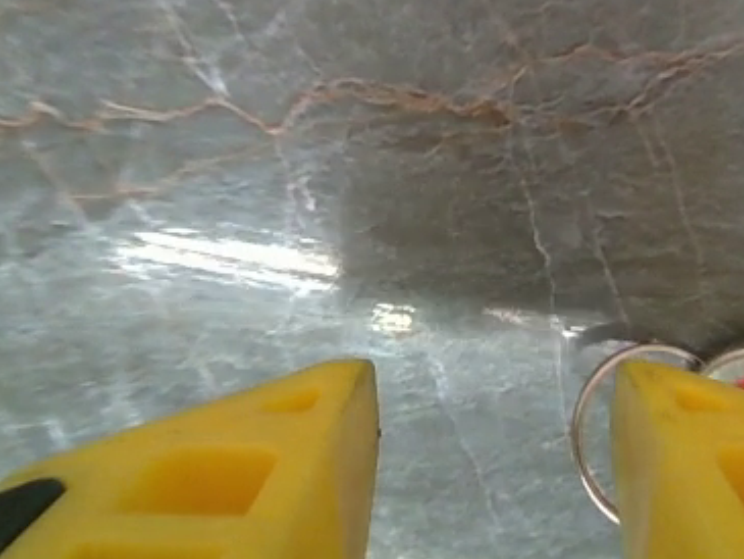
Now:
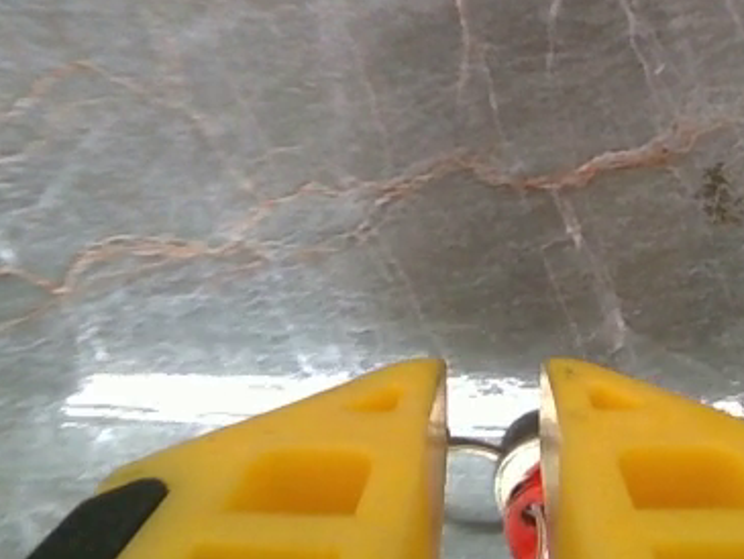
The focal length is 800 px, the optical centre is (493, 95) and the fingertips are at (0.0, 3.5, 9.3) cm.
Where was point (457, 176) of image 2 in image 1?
out of view
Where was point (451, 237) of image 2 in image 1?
[736, 125]
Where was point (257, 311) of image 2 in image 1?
[497, 180]
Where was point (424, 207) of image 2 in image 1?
[712, 87]
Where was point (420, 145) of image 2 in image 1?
[722, 18]
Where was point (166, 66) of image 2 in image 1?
out of view
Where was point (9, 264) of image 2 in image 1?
[219, 95]
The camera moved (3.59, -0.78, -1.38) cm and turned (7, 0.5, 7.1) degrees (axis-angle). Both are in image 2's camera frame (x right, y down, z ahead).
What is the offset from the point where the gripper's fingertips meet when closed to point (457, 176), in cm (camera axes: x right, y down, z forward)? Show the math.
Same point in image 1: out of view, so can't triangulate
Depth ≈ 11.0 cm
Right of the camera = (x - centre x) · depth / focal length = (457 - 493) · 11.0 / 800 = -0.5 cm
Down from the camera = (y - centre y) · depth / focal length = (176 - 95) · 11.0 / 800 = 1.1 cm
Offset = (right, down, depth) - fingertips = (-0.5, 1.1, 11.0) - (0.0, 3.5, 9.3) = (-0.5, -2.4, 1.7) cm
Would the fingertips close on that exact spot? no
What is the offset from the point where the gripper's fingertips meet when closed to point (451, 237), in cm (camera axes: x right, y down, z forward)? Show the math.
Same point in image 1: (736, 125)
Lens distortion: small
Corrected for the turn = (736, 125) rotated by (-7, -0.5, -7.1) degrees = (739, 193)
Shift in x = 739 - 451 = 288 px
Pixels from centre = 739 - 493 = 246 px
Depth = (focal length · move right - pixels from centre · move ahead) / shift = (800 · 3.59 - 246 · (-1.38)) / 288 = (2872 - (-339.48)) / 288 = 3211.48 / 288 = 11.2 cm
Right of the camera = (x - centre x) · depth / focal length = (451 - 493) · 11.2 / 800 = -0.6 cm
Down from the camera = (y - centre y) · depth / focal length = (237 - 95) · 11.2 / 800 = 2.0 cm
Offset = (right, down, depth) - fingertips = (-0.6, 2.0, 11.2) - (0.0, 3.5, 9.3) = (-0.6, -1.5, 1.9) cm
Would the fingertips close on that exact spot? no
